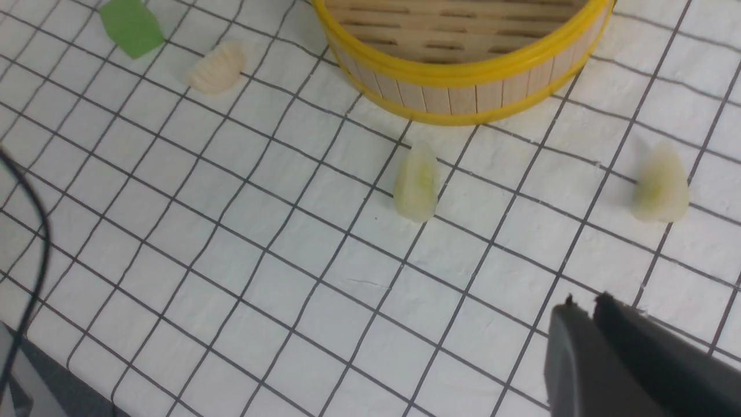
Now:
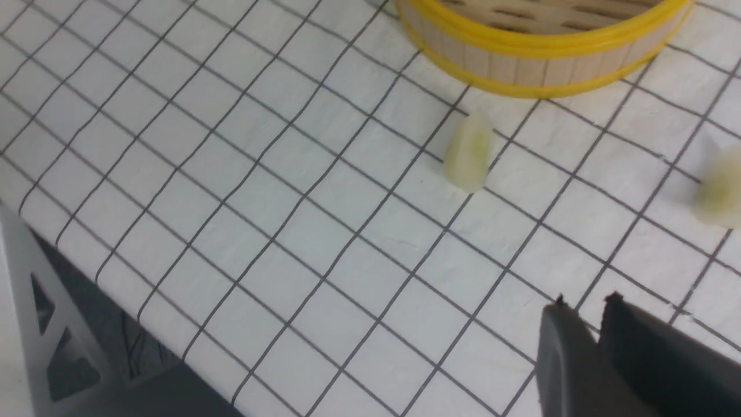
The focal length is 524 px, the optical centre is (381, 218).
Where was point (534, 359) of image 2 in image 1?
[502, 379]
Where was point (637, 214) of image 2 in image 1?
[581, 222]
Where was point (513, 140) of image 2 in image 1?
[457, 166]
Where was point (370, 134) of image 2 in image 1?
[323, 179]
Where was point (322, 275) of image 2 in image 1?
[290, 327]
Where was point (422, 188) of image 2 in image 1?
[377, 225]
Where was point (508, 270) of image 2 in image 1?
[467, 293]
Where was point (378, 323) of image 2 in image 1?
[349, 367]
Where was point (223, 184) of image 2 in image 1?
[188, 250]
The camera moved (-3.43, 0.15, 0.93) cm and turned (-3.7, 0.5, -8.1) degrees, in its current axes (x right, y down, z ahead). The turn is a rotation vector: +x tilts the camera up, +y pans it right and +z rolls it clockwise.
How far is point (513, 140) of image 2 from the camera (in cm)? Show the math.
Match in image 1: (457, 166)
Lens distortion: small
With the camera's turn undone = (457, 166) rotated by (3.7, -0.5, 8.1) degrees = (462, 143)
Disparity in x = 462 - 513 = -51 px
Pixels from centre = 462 - 381 = 81 px
Depth = (focal length * move right - pixels from centre * move ahead) / disparity = (524 * (-3.43) - 81 * 0.93) / (-51) = (-1797.32 - 75.33) / (-51) = -1872.65 / (-51) = 36.7 cm
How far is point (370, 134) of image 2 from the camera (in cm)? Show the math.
Match in image 1: (323, 179)
Lens distortion: small
With the camera's turn undone = (323, 179) rotated by (3.7, -0.5, 8.1) degrees = (326, 137)
Disparity in x = 326 - 370 = -44 px
Pixels from centre = 326 - 381 = -55 px
Depth = (focal length * move right - pixels from centre * move ahead) / disparity = (524 * (-3.43) - (-55) * 0.93) / (-44) = (-1797.32 - (-51.15)) / (-44) = -1746.17 / (-44) = 39.7 cm
